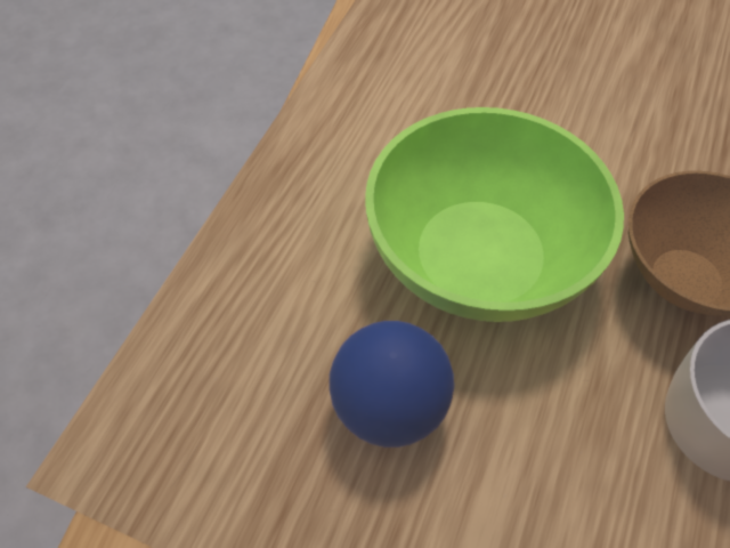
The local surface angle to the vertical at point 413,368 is 68 degrees.
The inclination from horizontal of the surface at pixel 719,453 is 87 degrees.
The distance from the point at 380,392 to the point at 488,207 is 18.6 cm.
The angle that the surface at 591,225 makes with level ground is 63 degrees.
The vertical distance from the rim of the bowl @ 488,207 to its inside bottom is 5.4 cm.
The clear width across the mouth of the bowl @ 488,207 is 14.1 cm.
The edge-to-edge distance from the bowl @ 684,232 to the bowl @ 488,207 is 0.6 cm.
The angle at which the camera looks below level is 57 degrees.
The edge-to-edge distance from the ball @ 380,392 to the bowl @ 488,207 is 1.7 cm.
